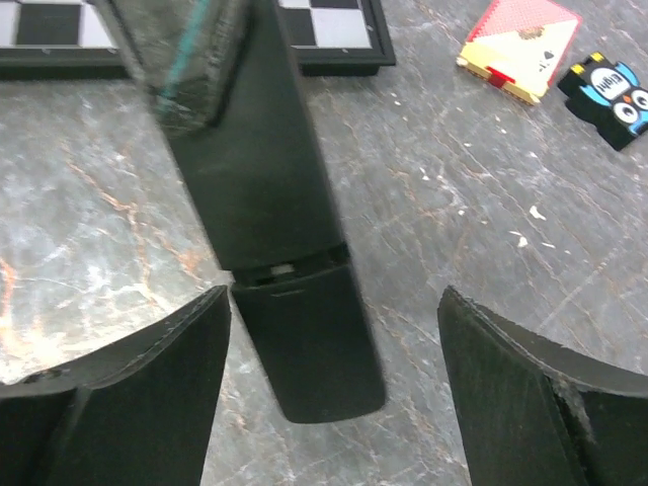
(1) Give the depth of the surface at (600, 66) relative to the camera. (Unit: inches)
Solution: The surface at (600, 66) sits about 12 in away.
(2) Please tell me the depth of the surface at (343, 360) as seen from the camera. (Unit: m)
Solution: About 0.14 m.
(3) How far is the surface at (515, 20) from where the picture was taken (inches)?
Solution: 13 in, roughly.
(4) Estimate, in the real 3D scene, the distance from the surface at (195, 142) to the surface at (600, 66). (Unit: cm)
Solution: It's about 33 cm.
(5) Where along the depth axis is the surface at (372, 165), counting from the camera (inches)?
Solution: I'd say 11 in.
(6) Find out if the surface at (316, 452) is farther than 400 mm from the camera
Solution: no
